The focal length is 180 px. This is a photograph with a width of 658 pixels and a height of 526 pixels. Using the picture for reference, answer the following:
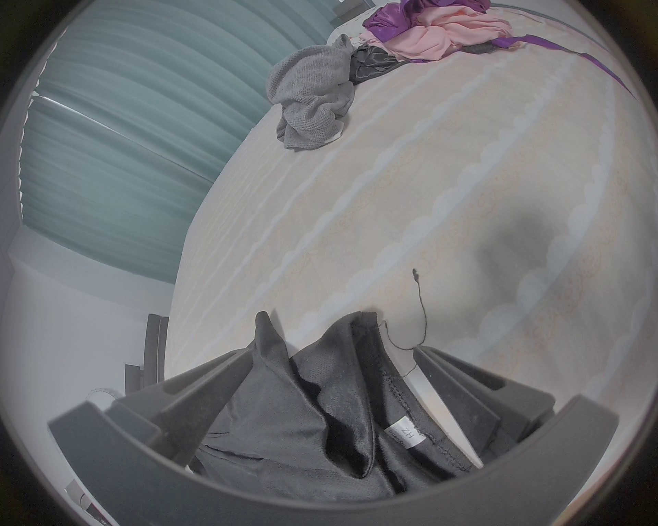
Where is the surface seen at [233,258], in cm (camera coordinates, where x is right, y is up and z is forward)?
(-17.1, 0.8, 29.5)

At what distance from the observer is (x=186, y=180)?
3.729ft

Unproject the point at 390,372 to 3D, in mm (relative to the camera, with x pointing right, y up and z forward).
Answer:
(37, -65, 92)

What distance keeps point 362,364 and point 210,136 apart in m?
1.587

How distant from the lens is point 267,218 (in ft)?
0.827

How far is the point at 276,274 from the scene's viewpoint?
19.6 cm

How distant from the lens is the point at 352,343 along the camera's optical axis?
0.326ft

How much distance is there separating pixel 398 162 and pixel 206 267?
1.557ft

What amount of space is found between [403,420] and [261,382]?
13.0cm

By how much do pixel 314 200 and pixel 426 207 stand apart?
121mm

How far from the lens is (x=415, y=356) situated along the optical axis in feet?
0.286

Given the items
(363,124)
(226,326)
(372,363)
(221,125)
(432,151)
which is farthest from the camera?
(221,125)

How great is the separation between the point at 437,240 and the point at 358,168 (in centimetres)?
11.1

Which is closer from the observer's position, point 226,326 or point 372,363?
point 372,363

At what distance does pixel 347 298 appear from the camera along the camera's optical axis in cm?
13.2

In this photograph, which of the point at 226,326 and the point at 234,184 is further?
the point at 234,184

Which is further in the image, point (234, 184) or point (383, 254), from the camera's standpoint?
point (234, 184)

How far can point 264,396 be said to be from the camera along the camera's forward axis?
0.447ft

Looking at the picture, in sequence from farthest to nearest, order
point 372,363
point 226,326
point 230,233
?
point 230,233 → point 226,326 → point 372,363

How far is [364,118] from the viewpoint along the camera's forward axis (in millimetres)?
192

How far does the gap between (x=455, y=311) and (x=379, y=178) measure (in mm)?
122

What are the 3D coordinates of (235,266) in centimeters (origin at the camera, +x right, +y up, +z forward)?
(-15.7, -0.7, 27.9)

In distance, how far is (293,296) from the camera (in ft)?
0.552
